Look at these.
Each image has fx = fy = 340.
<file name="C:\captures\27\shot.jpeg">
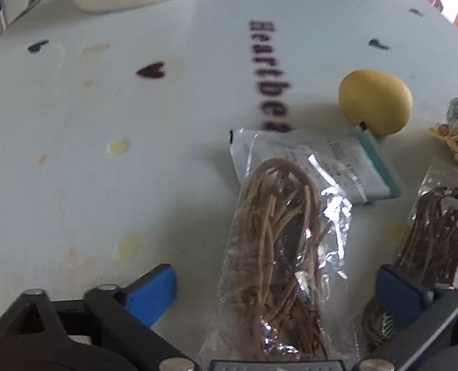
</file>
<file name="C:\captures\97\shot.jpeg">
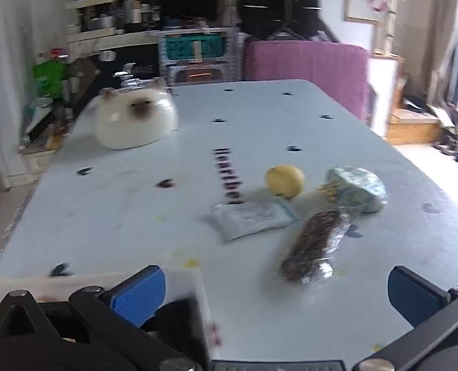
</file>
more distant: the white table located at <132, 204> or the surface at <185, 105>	the surface at <185, 105>
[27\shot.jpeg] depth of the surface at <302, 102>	25 cm
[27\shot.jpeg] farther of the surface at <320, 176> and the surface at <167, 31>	the surface at <167, 31>
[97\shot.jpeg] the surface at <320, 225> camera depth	40 cm
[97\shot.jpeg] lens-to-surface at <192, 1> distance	202 cm
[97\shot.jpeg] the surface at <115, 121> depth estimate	62 cm
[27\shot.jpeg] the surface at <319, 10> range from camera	39 cm
